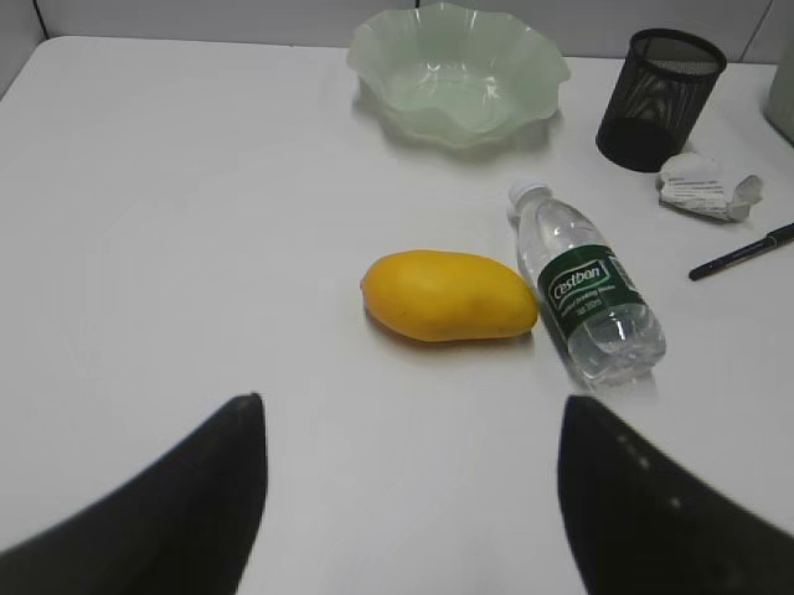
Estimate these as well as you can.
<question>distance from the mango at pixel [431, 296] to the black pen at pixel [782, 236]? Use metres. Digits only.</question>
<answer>0.329</answer>
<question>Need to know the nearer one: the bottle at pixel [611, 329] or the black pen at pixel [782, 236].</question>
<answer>bottle</answer>
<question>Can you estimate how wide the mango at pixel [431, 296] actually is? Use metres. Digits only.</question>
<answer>0.062</answer>
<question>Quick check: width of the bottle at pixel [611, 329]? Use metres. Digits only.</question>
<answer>0.058</answer>
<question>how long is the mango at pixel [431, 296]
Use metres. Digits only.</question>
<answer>0.116</answer>
